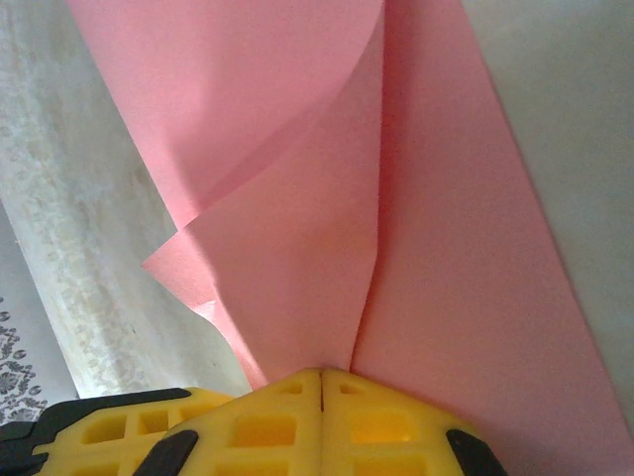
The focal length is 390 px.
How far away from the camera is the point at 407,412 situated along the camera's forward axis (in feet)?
0.227

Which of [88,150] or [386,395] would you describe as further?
[88,150]

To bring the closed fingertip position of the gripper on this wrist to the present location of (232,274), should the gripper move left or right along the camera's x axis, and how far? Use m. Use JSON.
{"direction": "left", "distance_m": 0.023}

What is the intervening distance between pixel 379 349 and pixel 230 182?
53mm

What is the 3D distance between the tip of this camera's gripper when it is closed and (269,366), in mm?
21

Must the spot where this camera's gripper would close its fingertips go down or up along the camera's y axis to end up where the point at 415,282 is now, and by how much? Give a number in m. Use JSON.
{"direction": "up", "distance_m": 0.028}

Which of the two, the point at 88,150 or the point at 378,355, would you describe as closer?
the point at 378,355

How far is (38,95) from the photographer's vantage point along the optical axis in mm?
204

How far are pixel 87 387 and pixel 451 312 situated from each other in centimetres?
50.9

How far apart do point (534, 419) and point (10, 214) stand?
559 mm

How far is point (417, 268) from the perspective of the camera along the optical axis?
6.6 centimetres

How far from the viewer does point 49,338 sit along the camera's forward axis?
1.830 feet

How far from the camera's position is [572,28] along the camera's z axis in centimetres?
4.2

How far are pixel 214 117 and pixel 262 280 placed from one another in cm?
4.1

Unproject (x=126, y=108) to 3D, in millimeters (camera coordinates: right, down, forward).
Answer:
(-62, -43, 125)

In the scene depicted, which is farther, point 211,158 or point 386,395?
point 211,158

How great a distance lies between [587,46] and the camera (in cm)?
4.2

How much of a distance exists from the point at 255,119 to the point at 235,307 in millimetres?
52

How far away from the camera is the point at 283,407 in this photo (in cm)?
7.1

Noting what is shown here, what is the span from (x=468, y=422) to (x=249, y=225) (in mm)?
61

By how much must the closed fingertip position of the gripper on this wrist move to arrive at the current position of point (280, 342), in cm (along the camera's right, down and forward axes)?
(-1.0, -0.9, 0.7)

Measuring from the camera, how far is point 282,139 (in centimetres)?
7.8

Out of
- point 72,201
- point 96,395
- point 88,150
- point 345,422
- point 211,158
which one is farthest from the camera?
point 96,395

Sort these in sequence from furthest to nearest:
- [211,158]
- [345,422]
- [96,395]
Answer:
[96,395] > [211,158] > [345,422]

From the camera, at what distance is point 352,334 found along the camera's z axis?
0.082 m

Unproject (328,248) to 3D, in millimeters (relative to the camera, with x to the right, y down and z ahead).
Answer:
(2, 1, 78)

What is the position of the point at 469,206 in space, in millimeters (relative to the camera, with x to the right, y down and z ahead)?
(22, -5, 57)
